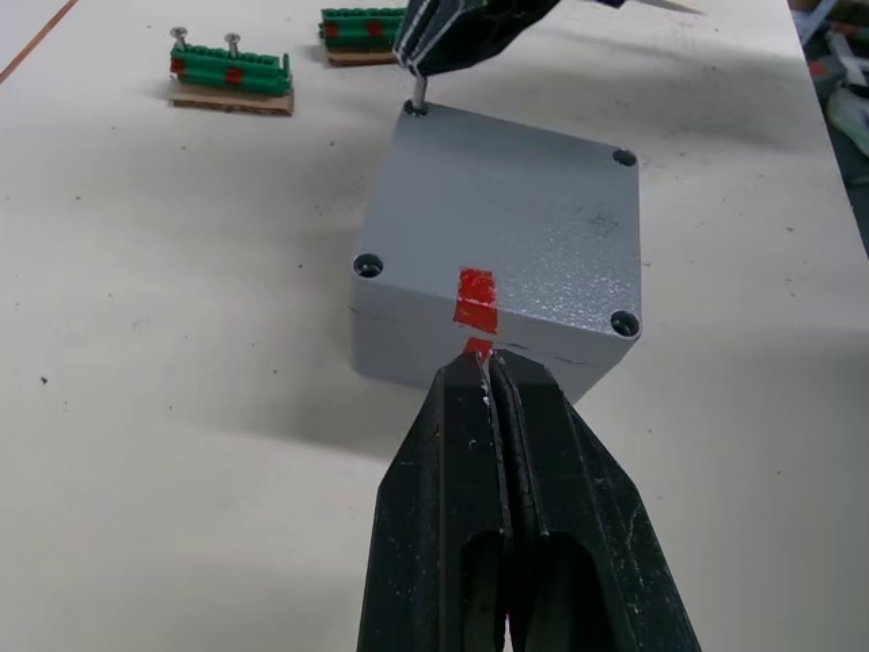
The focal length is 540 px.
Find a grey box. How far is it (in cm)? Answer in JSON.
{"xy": [409, 347], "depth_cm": 15.3}
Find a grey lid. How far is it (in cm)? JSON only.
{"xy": [523, 219], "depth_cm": 14.6}
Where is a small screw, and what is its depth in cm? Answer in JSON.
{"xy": [418, 95], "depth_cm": 15.8}
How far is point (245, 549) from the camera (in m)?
0.145
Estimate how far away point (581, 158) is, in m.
0.161
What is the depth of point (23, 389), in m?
0.159
